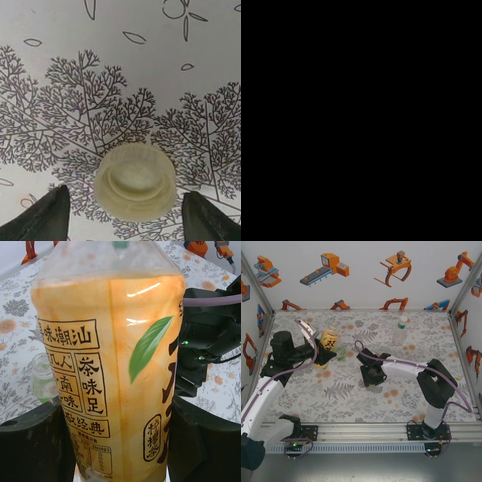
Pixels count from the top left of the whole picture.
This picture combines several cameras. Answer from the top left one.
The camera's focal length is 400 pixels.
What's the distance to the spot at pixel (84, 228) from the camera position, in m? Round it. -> About 0.17 metres from the camera.
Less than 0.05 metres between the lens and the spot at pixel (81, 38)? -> No.
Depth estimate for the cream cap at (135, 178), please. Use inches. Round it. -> About 6 inches from the camera.
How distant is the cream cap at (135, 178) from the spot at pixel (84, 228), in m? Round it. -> Somewhere around 0.04 metres.
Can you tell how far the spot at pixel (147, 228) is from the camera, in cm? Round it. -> About 17 centimetres from the camera.
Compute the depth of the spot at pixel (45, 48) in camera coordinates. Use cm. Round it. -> That's 13 centimetres.
